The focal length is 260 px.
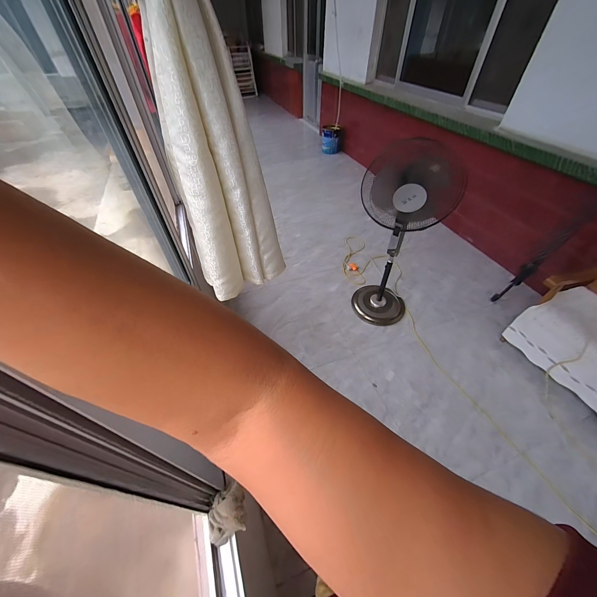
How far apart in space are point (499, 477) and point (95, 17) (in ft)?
8.81

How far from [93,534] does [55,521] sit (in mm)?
211

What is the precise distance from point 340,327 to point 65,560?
71.01 inches

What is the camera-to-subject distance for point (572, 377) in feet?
4.64

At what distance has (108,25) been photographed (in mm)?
1117

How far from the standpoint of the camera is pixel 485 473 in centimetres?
126.6

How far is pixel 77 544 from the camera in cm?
116.8

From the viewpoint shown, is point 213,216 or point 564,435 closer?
point 213,216

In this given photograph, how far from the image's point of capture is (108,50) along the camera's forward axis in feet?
3.79

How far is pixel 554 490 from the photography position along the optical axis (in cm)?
118.6

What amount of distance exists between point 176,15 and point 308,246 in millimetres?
2102

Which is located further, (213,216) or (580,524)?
(580,524)

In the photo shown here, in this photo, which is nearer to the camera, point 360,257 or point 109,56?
point 109,56

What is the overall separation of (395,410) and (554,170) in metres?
2.01

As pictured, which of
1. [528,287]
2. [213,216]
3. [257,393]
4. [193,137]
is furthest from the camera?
[528,287]

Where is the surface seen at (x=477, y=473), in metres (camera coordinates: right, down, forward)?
(0.863, 0.845, 1.264)

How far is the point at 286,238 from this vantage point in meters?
2.71

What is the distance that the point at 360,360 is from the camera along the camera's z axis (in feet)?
5.45

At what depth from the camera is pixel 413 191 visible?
1.16m

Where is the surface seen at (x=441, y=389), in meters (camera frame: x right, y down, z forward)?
(0.870, 0.556, 1.598)

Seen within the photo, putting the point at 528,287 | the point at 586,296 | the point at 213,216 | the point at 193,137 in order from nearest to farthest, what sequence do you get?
the point at 193,137, the point at 213,216, the point at 586,296, the point at 528,287

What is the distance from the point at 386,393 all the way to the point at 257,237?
114.2 centimetres

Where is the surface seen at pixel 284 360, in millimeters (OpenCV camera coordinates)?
(-9, 40, 171)
